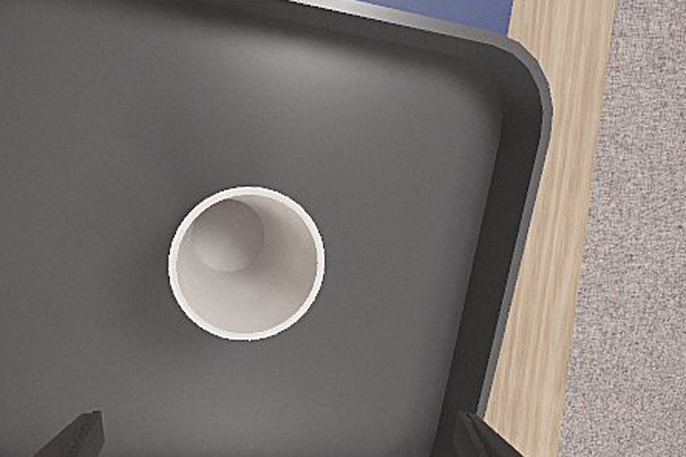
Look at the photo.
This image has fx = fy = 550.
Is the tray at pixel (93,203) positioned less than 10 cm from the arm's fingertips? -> nope
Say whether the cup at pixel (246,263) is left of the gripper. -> yep
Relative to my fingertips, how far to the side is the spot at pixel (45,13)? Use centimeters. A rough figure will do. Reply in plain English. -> Measured sideways from the fingers, the position of the spot at pixel (45,13) is 11 cm left.
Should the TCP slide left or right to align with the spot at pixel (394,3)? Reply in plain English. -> From the hand's current position, the spot at pixel (394,3) is to the right.
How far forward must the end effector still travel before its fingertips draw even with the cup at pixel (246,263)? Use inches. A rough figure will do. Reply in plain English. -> In the pointing direction, the distance still to close between the jaws and the cup at pixel (246,263) is 8 in.
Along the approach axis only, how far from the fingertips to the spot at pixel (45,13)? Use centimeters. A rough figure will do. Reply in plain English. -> The axial distance from the jaws to the spot at pixel (45,13) is 19 cm.
